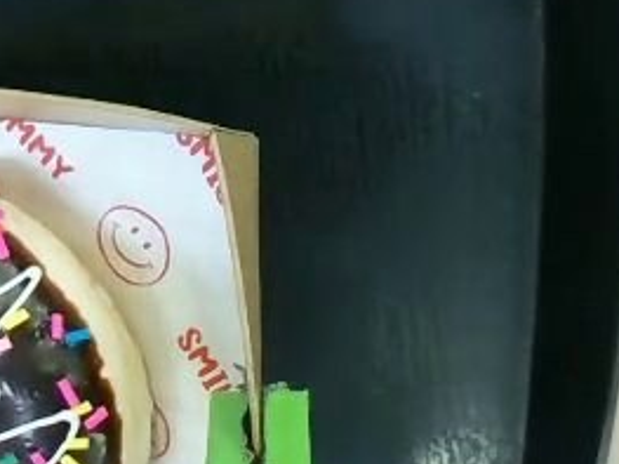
I'd like to know which is nearer the camera: point <189, 161> or point <582, 173>.
=> point <189, 161>
I'd like to know which is nearer the camera: point <495, 118> or point <446, 448>.
=> point <495, 118>
Checking: how far is point <481, 36> from my camera right now (inches)?
=> 8.1
How much distance separates the camera from point <615, 118> (inches)?
=> 7.6
Find the distance between point <530, 93> and the camera. Use inches.
=> 8.3
Say how far point <446, 448> is from point <582, 173>. Use inches.
=> 3.9
